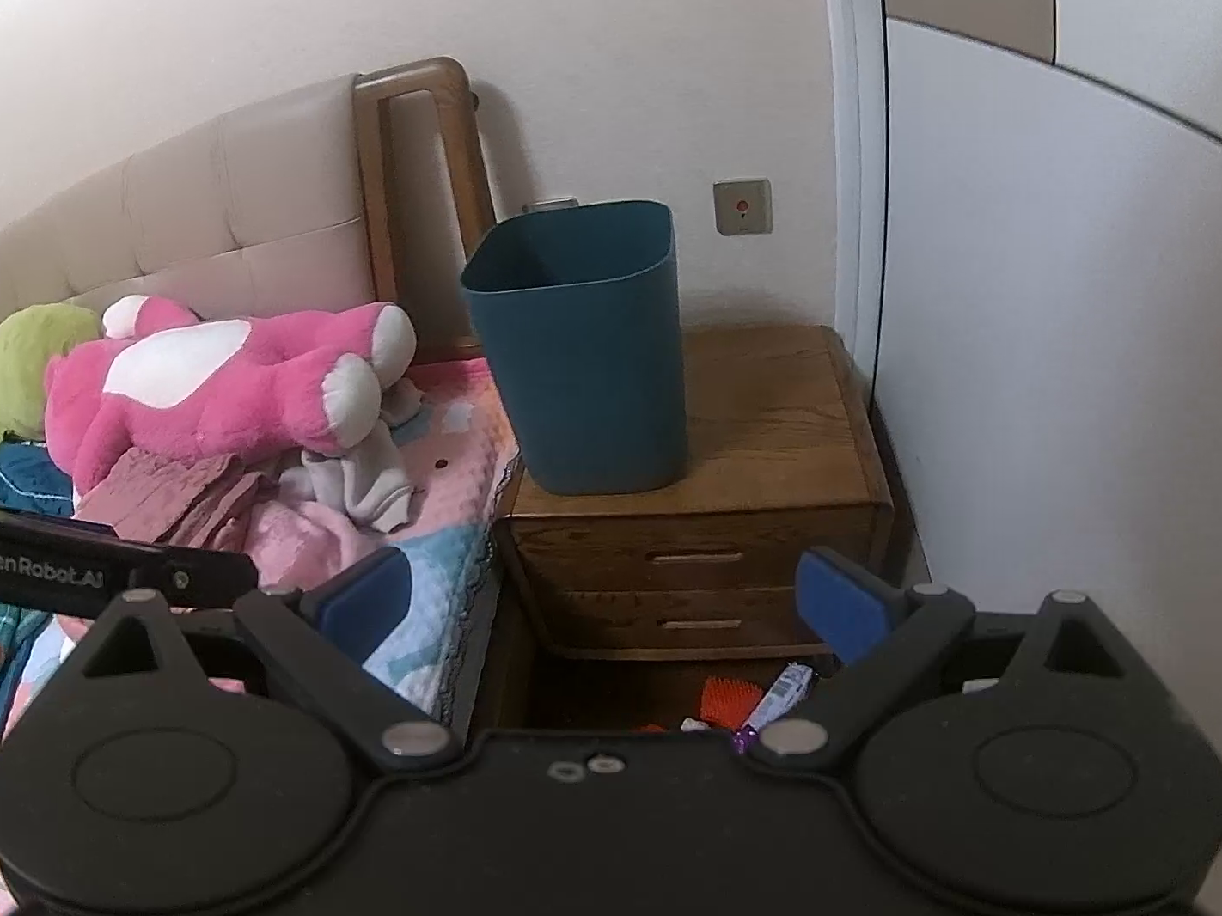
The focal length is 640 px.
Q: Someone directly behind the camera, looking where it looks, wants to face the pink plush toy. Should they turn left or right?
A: left
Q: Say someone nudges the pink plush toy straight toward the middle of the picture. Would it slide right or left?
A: right
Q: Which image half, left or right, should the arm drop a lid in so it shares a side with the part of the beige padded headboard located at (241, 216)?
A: left
